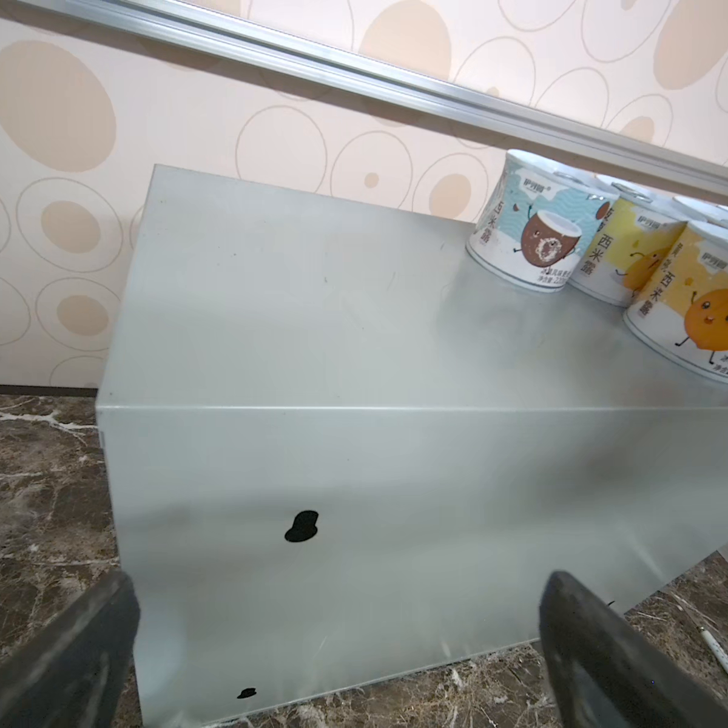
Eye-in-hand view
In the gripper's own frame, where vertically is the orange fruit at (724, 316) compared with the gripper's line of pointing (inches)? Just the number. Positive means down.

-0.4

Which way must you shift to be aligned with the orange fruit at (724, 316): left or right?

right

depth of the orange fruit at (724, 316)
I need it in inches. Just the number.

8.8

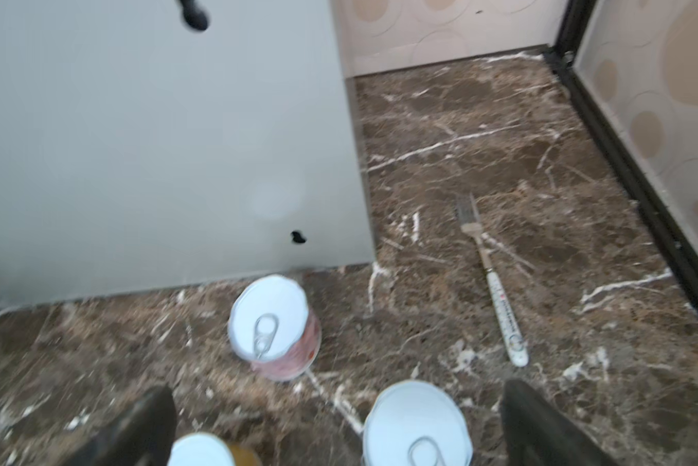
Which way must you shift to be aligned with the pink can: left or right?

left

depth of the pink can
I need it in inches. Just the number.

12.2

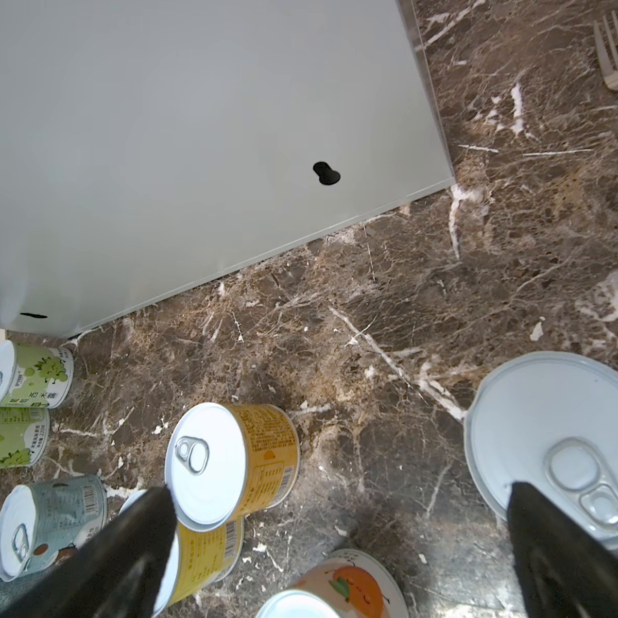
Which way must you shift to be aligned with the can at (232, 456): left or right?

left

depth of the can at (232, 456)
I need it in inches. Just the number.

8.9

